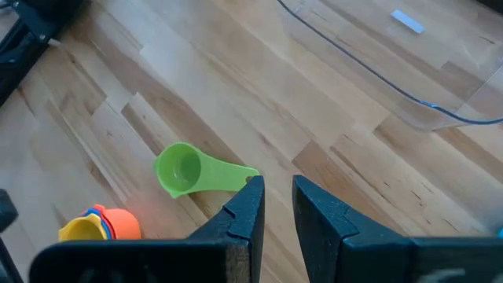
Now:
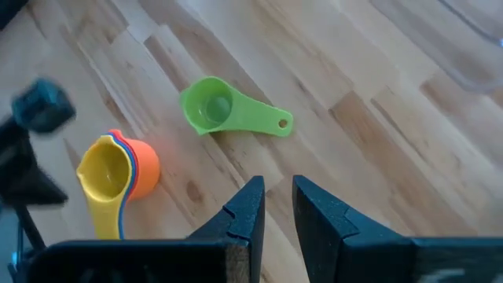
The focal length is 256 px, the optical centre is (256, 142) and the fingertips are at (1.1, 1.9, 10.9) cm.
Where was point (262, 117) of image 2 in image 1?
[229, 175]
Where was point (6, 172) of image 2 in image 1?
out of view
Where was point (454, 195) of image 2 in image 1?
[419, 231]
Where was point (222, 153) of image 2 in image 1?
[199, 210]
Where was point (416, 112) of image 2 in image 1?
[373, 155]
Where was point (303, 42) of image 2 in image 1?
[262, 98]
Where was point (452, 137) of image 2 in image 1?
[409, 175]
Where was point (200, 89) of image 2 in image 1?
[171, 154]
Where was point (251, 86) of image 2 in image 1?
[220, 145]
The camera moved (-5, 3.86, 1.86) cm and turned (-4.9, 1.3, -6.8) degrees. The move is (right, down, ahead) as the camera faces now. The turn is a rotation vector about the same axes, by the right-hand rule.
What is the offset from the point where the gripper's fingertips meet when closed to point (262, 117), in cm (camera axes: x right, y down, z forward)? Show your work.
In image 1: (229, 175)
Lens distortion: small
With the camera's turn undone = (229, 175) rotated by (4.9, -1.3, 6.8) degrees = (221, 149)
Parallax in x = 221 − 262 = -41 px
Pixels from centre = 221 − 256 = -35 px
Depth = (focal length × move right − pixels from centre × move ahead) / parallax = (256 × (-5) − (-35) × 1.86) / (-41) = (-1280 − (-65.1)) / (-41) = -1214.9 / (-41) = 29.6 cm
Right of the camera = (x − centre x) × depth / focal length = (262 − 256) × 29.6 / 256 = 0.7 cm
Down from the camera = (y − centre y) × depth / focal length = (117 − 142) × 29.6 / 256 = -2.9 cm
From the fingertips = (right, down, depth) − fingertips = (0.7, -2.9, 29.6) − (1.1, 1.9, 10.9) = (-0.4, -4.8, 18.7) cm
If I closed now, would that point be between the fingertips? no
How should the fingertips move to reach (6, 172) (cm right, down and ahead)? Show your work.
In image 1: out of view, so can't triangulate
Depth ≈ 20.8 cm
Right of the camera ≈ -20.6 cm
Down from the camera ≈ 2.5 cm
From the fingertips = (right, down, depth) − fingertips = (-20.6, 2.5, 20.8) − (1.1, 1.9, 10.9) = (-21.7, 0.6, 9.9) cm
If I closed now, would that point be between the fingertips? no
